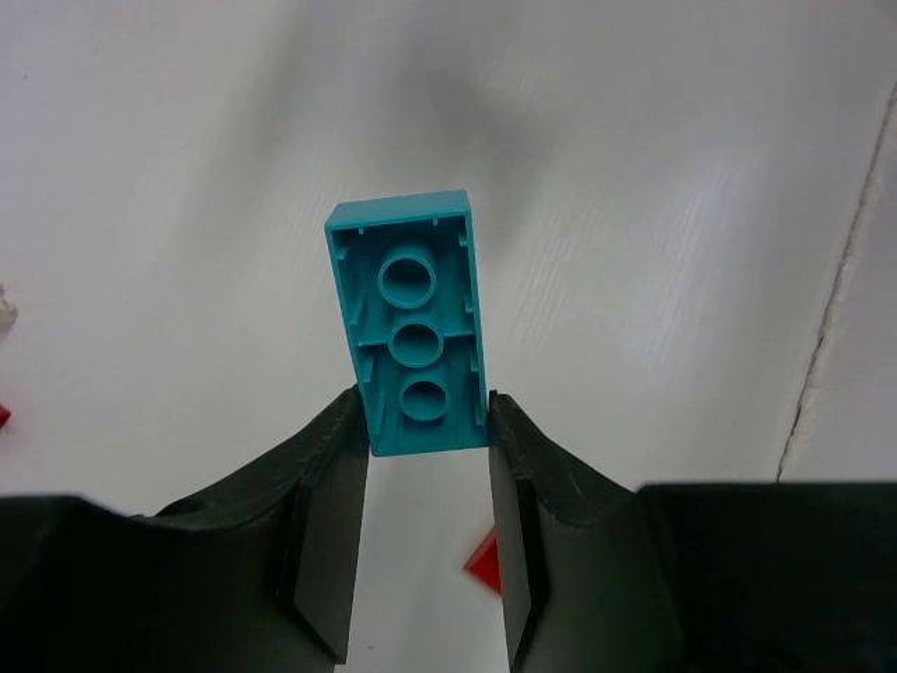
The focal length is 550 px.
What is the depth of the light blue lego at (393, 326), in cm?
12.9
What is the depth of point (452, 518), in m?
0.34
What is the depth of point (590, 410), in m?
0.34
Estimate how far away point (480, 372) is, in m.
0.13
